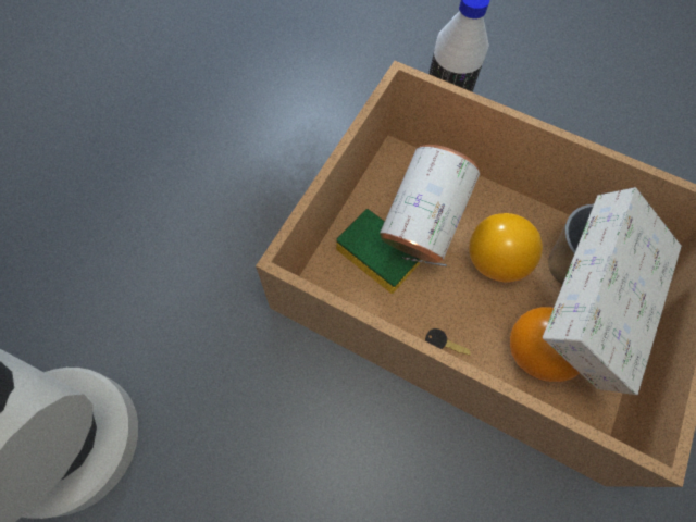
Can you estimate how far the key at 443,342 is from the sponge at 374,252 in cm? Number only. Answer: 12.7
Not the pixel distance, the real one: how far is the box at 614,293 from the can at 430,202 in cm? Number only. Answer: 18.7
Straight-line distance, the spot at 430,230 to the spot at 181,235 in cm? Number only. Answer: 30.7
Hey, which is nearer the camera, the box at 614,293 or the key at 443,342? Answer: box
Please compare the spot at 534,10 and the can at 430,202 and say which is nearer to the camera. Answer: can at 430,202
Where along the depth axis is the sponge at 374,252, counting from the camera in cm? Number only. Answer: 56.7
